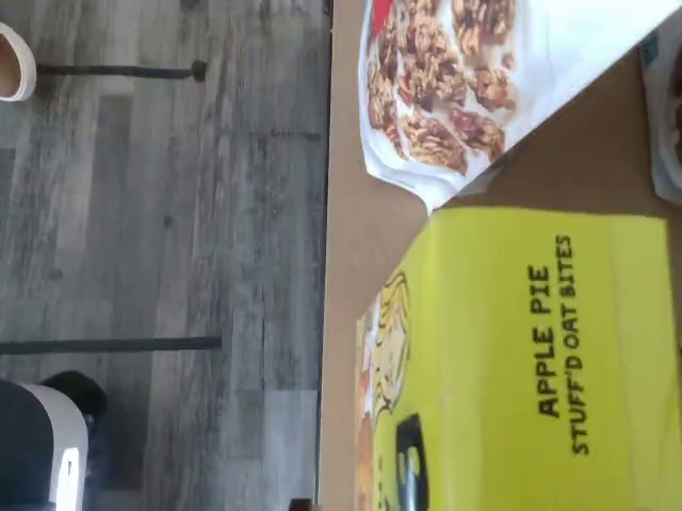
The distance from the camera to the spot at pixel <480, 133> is 20.9 centimetres.
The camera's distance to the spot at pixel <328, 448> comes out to 25.9 centimetres.
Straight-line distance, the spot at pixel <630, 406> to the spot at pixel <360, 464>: 11.6 centimetres.
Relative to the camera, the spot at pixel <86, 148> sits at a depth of 106.5 centimetres.
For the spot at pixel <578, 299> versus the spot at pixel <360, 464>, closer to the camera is the spot at pixel <578, 299>.
